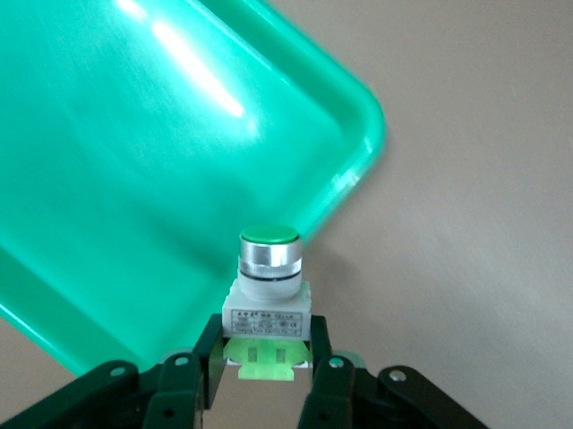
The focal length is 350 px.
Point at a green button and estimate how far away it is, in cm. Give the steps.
Position in the image: (263, 234)
Opposite edges: (242, 234), (298, 234)
Apparent size = 298 − 242 = 56 px
Actual size ≈ 2.4 cm
Distance = focal length × actual size ÷ apparent size = 350 × 2.4 ÷ 56 = 15.0 cm
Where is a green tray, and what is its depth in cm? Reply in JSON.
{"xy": [167, 125], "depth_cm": 21.9}
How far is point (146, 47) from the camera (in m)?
0.213
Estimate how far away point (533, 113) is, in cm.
20.7
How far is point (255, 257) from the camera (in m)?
0.140
